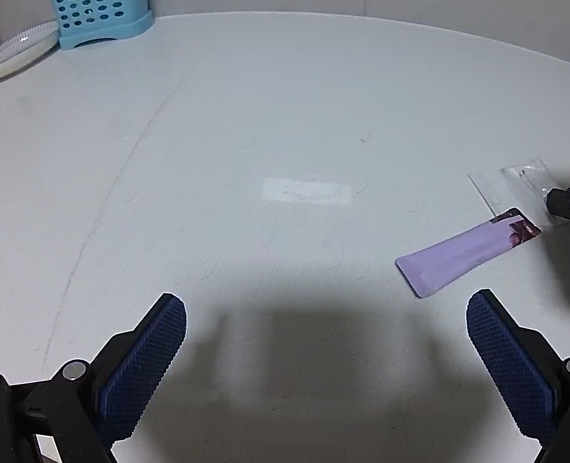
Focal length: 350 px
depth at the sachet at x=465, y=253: 7.2 inches.
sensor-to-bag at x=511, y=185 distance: 8.5 inches.
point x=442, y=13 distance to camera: 15.9 inches.
